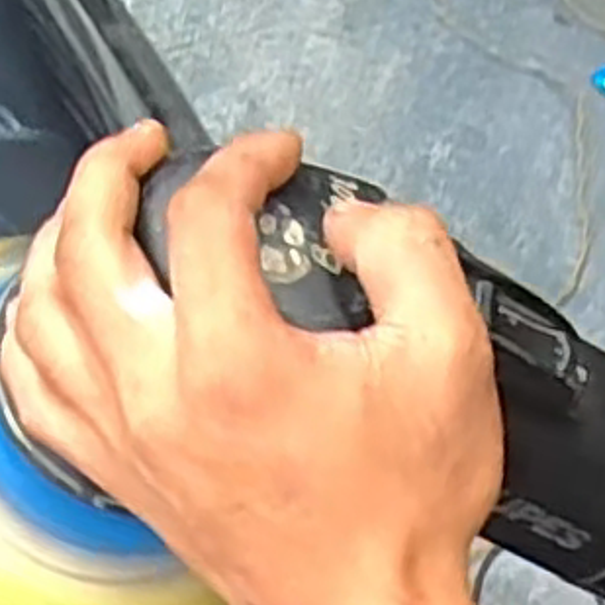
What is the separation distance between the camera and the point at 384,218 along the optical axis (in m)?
0.281

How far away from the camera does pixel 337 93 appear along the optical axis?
1.529 metres

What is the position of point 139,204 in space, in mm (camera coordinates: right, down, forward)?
(-43, -26, 302)

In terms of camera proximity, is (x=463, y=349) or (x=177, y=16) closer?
(x=463, y=349)

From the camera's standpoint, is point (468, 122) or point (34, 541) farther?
point (468, 122)

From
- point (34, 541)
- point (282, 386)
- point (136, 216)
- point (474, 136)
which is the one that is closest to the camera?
point (282, 386)

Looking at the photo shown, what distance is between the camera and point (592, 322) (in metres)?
1.425

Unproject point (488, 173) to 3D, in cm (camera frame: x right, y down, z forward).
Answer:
(23.6, -16.5, 148.9)

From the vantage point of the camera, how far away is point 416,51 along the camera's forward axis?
155.7 cm

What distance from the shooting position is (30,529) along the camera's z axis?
0.350 m

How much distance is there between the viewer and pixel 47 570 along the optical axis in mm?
349

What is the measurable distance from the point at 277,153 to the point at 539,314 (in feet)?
0.296

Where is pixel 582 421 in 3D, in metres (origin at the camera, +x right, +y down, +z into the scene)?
(0.076, 0.032, 0.327)

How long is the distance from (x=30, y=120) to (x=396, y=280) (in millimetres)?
241

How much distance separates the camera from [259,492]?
272mm

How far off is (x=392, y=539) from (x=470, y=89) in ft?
4.321

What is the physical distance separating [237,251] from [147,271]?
1.18 inches

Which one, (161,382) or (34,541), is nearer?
(161,382)

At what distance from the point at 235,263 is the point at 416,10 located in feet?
4.540

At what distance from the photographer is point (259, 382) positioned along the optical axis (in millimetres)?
264

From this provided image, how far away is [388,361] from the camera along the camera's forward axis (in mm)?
272

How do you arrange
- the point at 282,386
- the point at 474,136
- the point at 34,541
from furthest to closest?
the point at 474,136 → the point at 34,541 → the point at 282,386

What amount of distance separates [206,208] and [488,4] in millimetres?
1397
